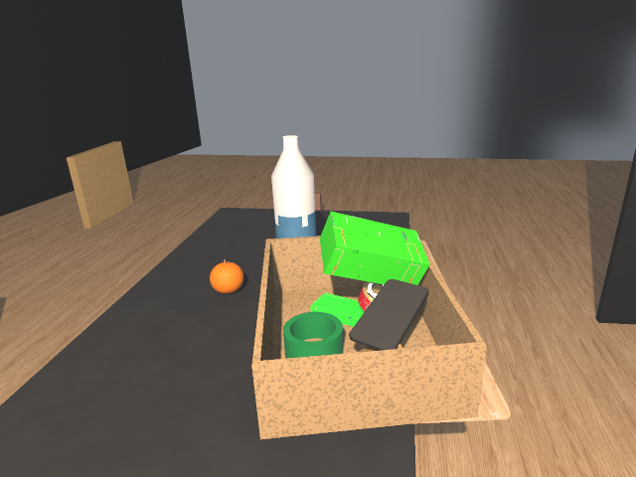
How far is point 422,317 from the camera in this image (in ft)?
2.81

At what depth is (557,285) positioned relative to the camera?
2.41 metres

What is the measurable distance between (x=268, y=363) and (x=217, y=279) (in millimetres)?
412

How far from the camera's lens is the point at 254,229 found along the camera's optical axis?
1.32 metres

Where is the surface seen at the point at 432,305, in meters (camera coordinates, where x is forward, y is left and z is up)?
(0.785, -0.200, -0.117)

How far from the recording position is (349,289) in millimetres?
967

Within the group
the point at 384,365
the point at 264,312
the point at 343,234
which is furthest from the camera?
the point at 343,234

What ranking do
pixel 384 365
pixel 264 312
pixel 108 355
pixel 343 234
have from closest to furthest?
pixel 384 365
pixel 264 312
pixel 343 234
pixel 108 355

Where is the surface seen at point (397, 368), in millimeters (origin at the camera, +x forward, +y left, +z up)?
(584, -102, -167)

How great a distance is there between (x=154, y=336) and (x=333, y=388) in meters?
0.41

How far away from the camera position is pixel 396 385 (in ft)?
1.95

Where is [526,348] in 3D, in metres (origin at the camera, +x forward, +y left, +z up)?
(1.935, -0.905, -0.478)

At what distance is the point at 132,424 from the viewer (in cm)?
65.7

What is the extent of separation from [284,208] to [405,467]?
21.45 inches

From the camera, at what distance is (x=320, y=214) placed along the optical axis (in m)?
1.42

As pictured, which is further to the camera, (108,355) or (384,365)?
(108,355)

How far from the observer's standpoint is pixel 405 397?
60.4cm

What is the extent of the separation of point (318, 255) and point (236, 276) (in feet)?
0.57

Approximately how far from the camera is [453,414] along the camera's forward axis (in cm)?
62.2

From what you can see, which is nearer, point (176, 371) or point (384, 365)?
point (384, 365)

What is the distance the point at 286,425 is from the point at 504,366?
4.906 feet

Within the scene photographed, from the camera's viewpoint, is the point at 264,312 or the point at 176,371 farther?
the point at 176,371

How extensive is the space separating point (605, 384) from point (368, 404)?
1561mm
